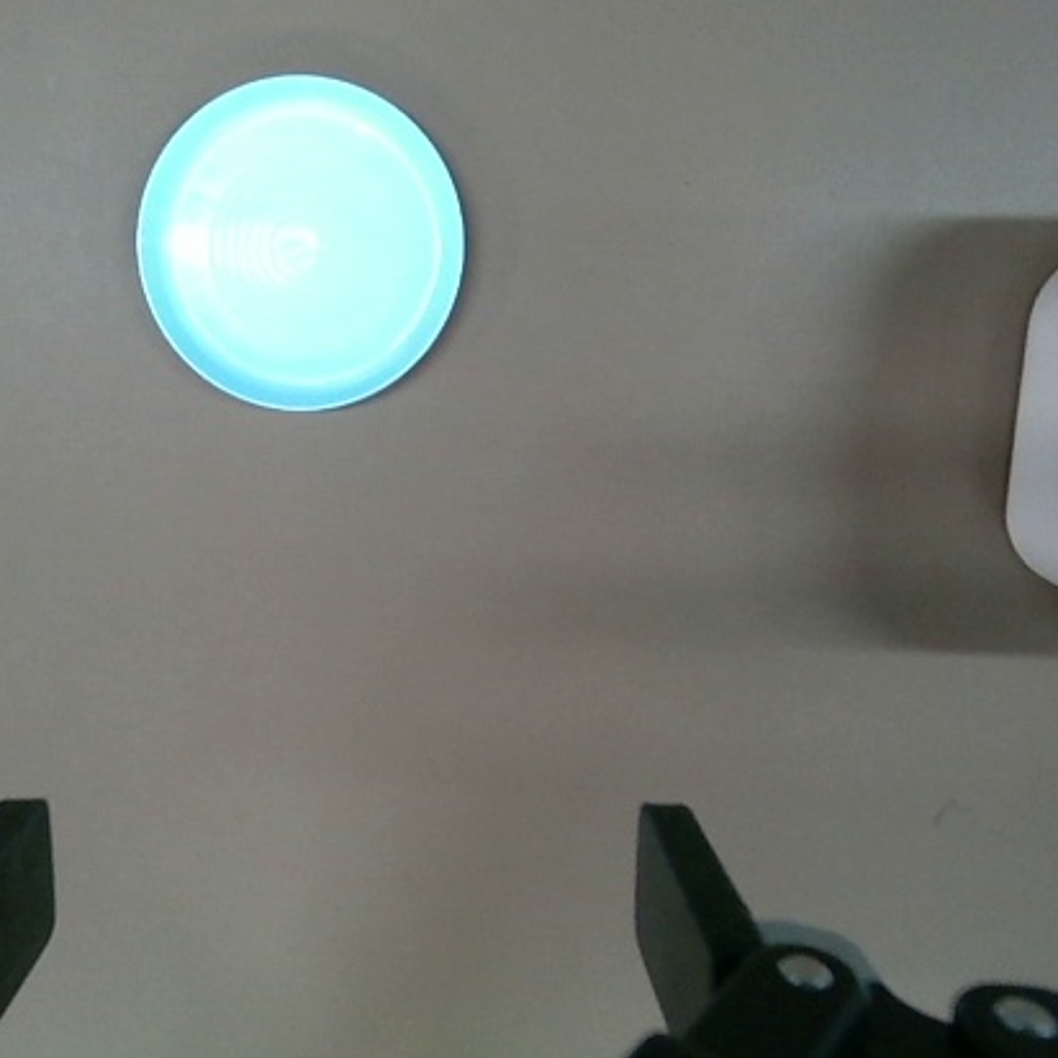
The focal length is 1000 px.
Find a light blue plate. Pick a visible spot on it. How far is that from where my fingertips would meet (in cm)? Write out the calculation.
Where the fingertips would meet: pixel (343, 859), depth ≈ 16.4 cm
Light blue plate: pixel (299, 234), depth ≈ 57.2 cm
Ahead = object depth - fingertip depth = 57.2 - 16.4 = 40.8 cm
Right of the fingertips ≈ -5.1 cm
Down from the fingertips ≈ -20.5 cm
Distance = √(ahead² + right² + down²) = √(40.8² + (-5.1)² + (-20.5)²) = 45.9 cm
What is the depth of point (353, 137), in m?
0.56
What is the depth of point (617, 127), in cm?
56.4
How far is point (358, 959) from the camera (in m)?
0.65
